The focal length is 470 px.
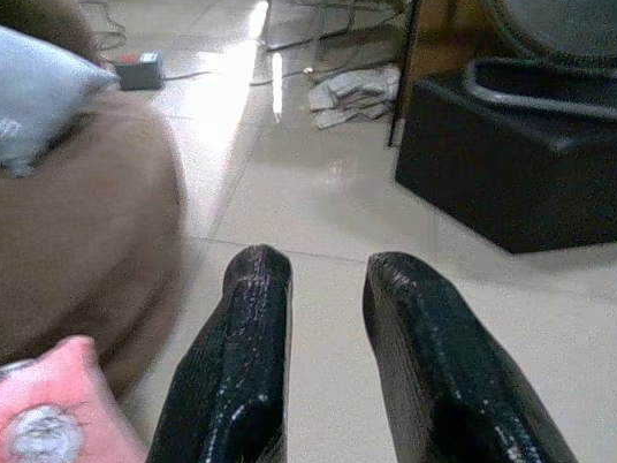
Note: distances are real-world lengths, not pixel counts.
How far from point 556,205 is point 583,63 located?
0.273 meters

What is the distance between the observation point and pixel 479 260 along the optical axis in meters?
1.030

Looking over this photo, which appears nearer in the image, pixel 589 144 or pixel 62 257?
pixel 62 257

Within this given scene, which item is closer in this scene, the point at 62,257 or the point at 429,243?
the point at 62,257

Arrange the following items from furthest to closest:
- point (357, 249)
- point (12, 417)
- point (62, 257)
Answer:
1. point (357, 249)
2. point (62, 257)
3. point (12, 417)

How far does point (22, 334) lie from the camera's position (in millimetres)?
519

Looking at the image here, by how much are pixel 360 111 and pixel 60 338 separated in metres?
1.117

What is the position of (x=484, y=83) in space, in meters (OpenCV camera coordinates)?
(0.363, -0.306, 0.977)

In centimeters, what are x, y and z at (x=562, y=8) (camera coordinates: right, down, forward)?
(46.5, -40.9, 86.9)

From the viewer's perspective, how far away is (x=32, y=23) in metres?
0.825

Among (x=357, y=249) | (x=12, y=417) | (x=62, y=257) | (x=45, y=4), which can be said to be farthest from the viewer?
(x=357, y=249)

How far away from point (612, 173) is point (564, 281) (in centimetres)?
23.4

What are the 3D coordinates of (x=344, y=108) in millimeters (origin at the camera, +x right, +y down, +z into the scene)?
(112, -380, 1451)

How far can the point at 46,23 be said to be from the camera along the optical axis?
0.833 meters

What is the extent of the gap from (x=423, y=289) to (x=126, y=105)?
35.82 inches

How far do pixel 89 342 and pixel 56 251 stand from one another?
0.428 feet

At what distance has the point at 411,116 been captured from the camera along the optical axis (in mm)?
1089

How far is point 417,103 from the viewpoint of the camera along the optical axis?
1.054m

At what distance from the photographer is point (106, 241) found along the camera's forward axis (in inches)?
24.71

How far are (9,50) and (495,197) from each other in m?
0.922

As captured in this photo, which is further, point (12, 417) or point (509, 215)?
point (509, 215)

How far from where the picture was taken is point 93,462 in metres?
0.508

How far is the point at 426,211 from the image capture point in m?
1.150
